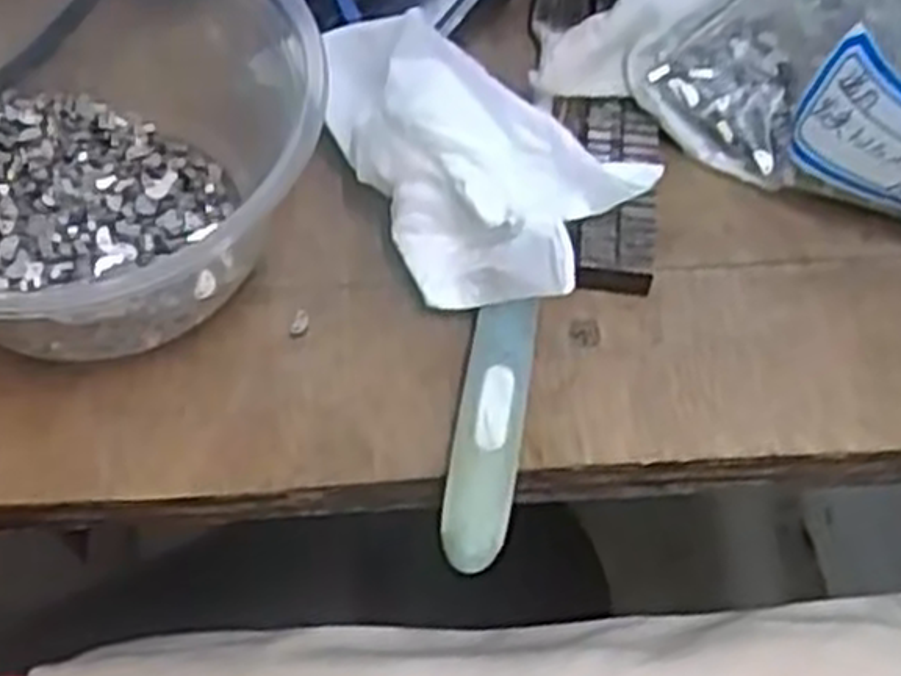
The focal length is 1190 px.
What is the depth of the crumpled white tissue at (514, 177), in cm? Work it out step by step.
Edge pixels: (325, 33), (607, 212)
Real span ≈ 7.9 cm
Apparent span = √((607 − 325)² + (212 − 33)²) = 334 px
Distance from the camera = focal length × real span ÷ apparent span = 1190 × 7.9 ÷ 334 = 28.1 cm
